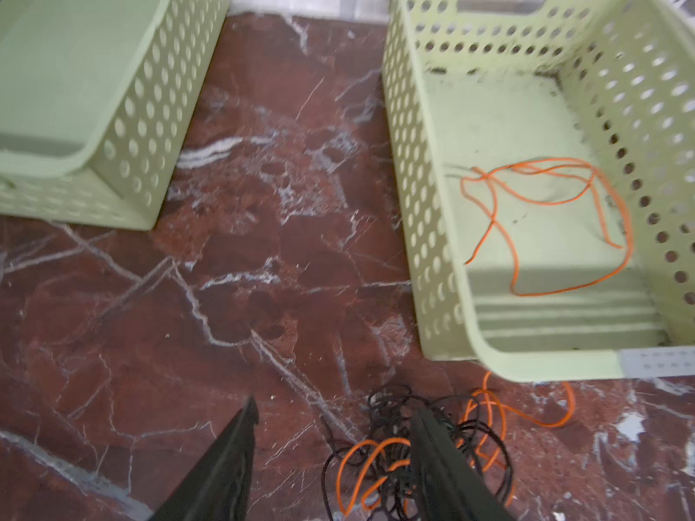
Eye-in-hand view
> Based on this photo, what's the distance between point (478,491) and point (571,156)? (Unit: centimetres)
31.5 centimetres
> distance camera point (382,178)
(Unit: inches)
9.9 inches
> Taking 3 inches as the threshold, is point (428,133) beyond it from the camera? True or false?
true
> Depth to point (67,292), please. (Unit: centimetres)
19.0 centimetres
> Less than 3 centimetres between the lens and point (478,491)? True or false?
false
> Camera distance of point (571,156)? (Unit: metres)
0.283 metres
